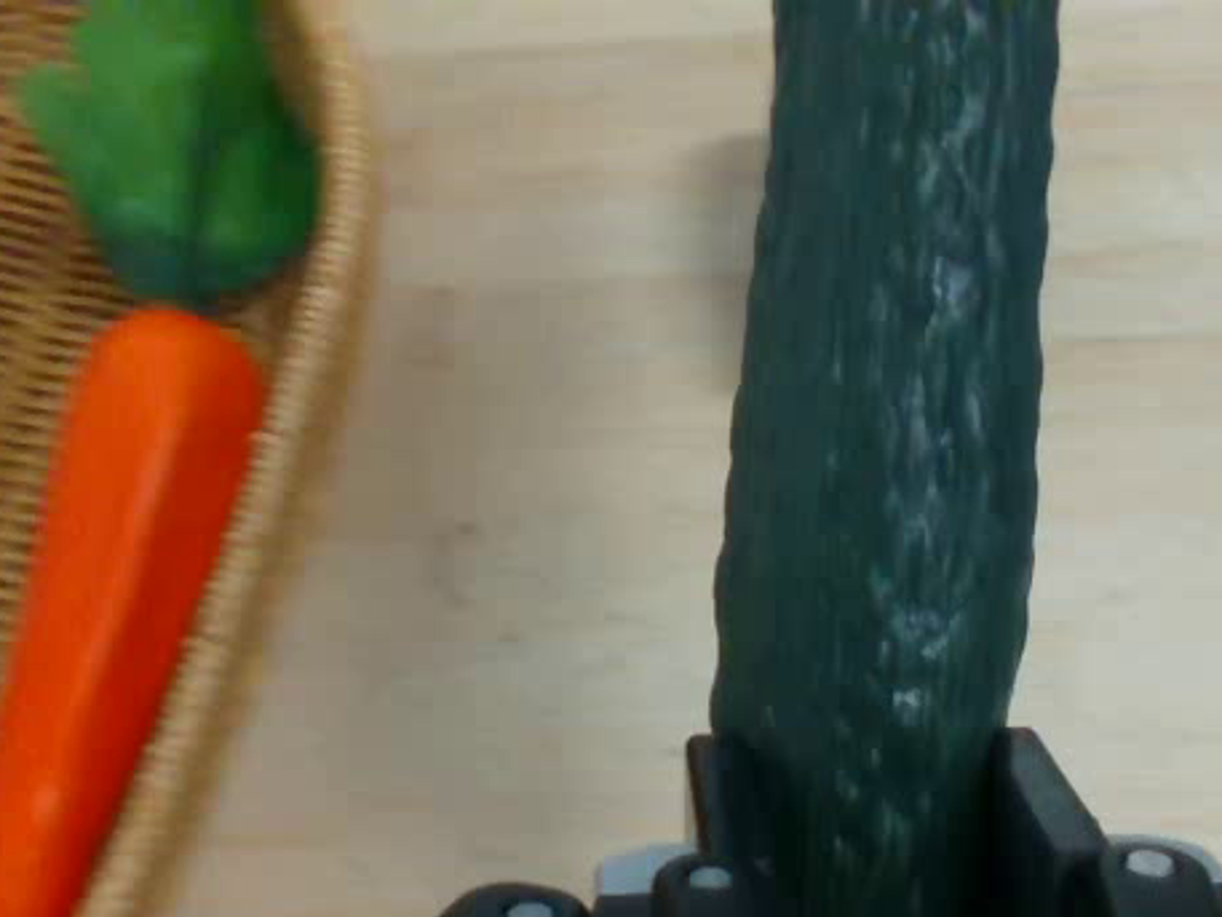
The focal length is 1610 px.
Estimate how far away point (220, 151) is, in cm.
39.0
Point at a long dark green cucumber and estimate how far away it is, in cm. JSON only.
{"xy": [899, 455], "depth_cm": 17.7}
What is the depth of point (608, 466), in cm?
39.5
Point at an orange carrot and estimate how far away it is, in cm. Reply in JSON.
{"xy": [97, 645], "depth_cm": 35.6}
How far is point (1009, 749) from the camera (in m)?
0.181
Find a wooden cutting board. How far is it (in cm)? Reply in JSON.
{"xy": [525, 536], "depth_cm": 39.3}
